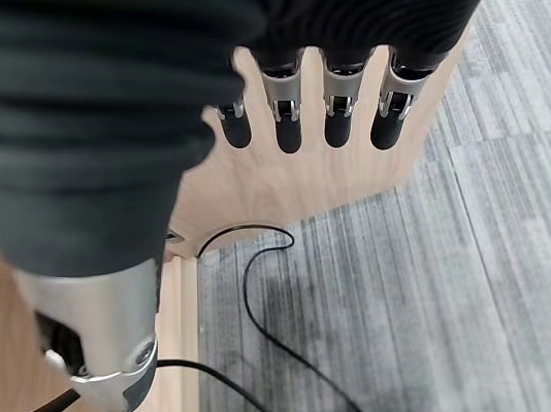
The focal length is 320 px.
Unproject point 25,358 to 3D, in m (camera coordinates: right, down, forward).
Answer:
(-0.430, 0.263, 0.545)

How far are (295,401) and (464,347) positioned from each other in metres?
0.292

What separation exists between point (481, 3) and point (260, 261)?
786 millimetres

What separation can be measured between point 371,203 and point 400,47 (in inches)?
22.35

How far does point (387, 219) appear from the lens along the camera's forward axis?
0.631m

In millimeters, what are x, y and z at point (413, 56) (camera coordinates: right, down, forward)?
(44, -48, 108)

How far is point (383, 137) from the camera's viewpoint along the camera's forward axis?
0.179 m

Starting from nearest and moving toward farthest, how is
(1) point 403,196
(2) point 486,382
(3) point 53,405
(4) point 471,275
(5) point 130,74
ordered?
(5) point 130,74 → (3) point 53,405 → (2) point 486,382 → (4) point 471,275 → (1) point 403,196

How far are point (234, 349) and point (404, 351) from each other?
0.294 metres

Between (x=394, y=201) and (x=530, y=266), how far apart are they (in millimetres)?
246

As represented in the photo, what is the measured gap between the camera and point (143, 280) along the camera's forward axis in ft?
0.204

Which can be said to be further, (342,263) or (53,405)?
(342,263)

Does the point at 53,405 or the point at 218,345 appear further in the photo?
the point at 218,345

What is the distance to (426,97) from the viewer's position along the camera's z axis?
0.381 meters

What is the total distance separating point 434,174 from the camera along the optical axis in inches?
25.58

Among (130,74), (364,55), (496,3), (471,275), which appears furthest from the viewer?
(496,3)

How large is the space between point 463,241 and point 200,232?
46.6cm

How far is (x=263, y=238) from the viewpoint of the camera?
2.125 ft

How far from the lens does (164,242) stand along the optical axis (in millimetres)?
69

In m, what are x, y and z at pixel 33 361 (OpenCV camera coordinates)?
(-0.412, 0.264, 0.540)

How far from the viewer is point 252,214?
1.713 ft

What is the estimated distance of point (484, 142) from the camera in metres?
0.659
